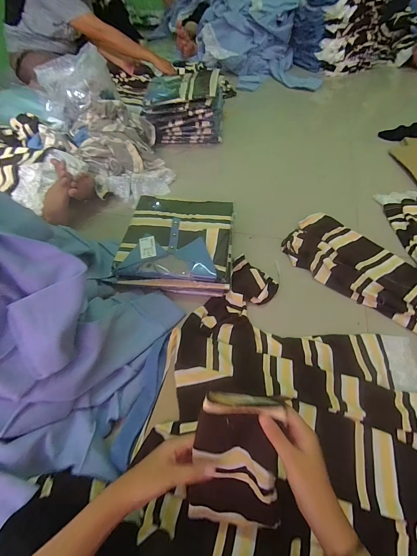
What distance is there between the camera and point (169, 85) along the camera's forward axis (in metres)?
1.060

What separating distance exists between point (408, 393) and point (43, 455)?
2.071 feet

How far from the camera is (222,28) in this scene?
4.770 ft

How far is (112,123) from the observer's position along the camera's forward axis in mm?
923

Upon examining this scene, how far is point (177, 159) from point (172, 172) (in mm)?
106

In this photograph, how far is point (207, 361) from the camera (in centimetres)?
54.2

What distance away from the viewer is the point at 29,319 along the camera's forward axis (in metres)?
0.403

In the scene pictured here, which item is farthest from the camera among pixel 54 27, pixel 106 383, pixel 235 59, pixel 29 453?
pixel 235 59

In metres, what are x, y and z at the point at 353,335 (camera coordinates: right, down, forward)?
(0.308, 0.122, 0.584)

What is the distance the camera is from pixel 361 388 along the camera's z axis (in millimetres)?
515

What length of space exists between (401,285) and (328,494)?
528mm

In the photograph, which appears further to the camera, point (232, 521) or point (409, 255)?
point (409, 255)

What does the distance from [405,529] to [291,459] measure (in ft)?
0.875

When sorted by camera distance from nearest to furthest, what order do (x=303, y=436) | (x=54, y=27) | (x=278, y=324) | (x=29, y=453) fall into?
(x=303, y=436) < (x=29, y=453) < (x=278, y=324) < (x=54, y=27)

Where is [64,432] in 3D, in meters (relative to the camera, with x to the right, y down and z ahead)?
(-0.242, 0.261, 0.464)

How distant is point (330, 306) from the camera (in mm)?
631

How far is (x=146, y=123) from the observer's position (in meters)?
1.003

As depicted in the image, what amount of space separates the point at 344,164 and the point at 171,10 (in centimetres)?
178.4

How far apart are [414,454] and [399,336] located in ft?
0.721

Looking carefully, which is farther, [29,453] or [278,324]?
[278,324]

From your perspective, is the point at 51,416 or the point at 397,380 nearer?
the point at 51,416

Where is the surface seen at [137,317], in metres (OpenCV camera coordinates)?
(-0.154, 0.086, 0.599)

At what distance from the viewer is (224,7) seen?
144.8 centimetres
